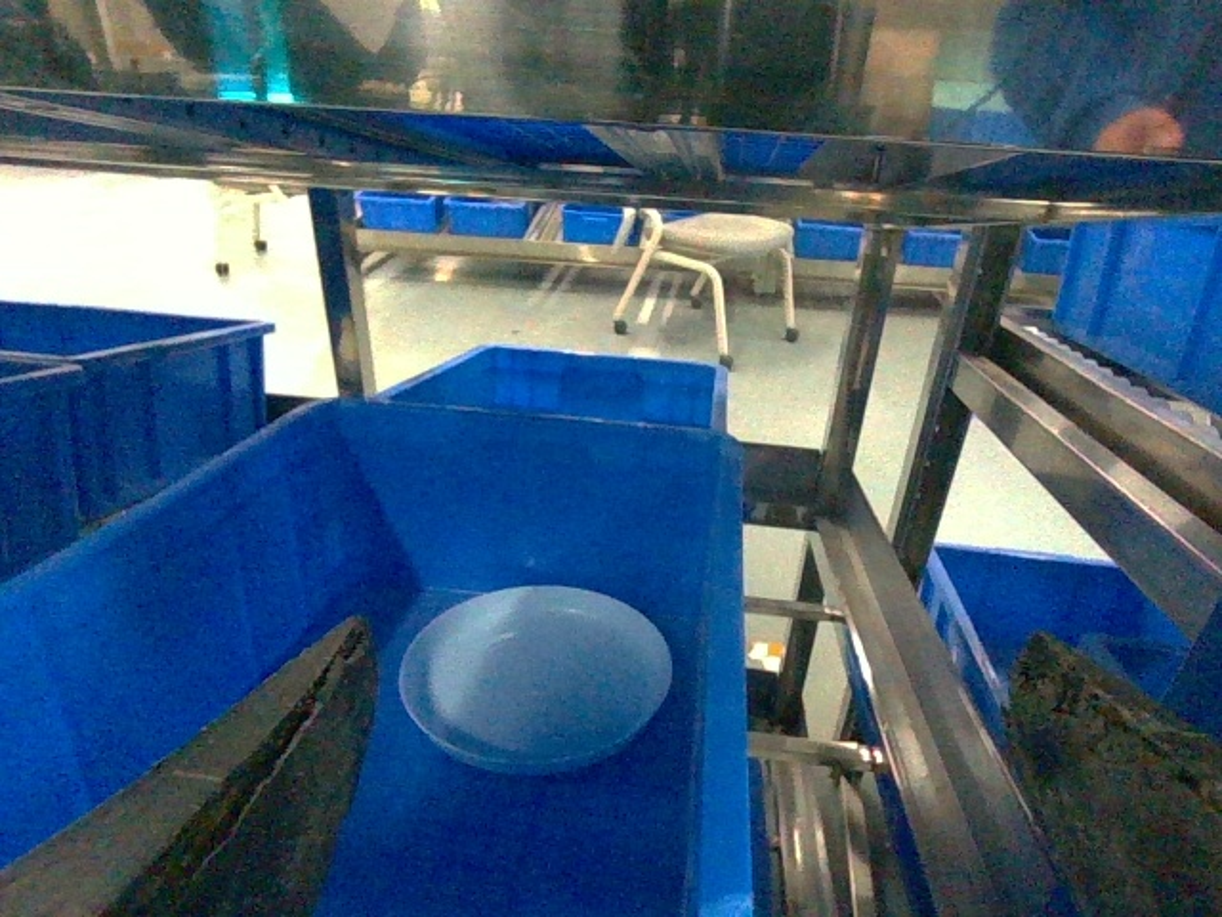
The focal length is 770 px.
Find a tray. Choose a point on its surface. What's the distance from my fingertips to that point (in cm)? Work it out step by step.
Where the fingertips would meet: pixel (689, 647), depth ≈ 10.1 cm
Tray: pixel (537, 675), depth ≈ 54.7 cm
Ahead = object depth - fingertip depth = 54.7 - 10.1 = 44.6 cm
Right of the fingertips ≈ -6.9 cm
Down from the fingertips ≈ 12.1 cm
Straight-line distance = √(ahead² + right² + down²) = √(44.6² + (-6.9)² + 12.1²) = 46.7 cm
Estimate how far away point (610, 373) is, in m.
1.031
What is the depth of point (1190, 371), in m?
0.669
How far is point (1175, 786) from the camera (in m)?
0.073
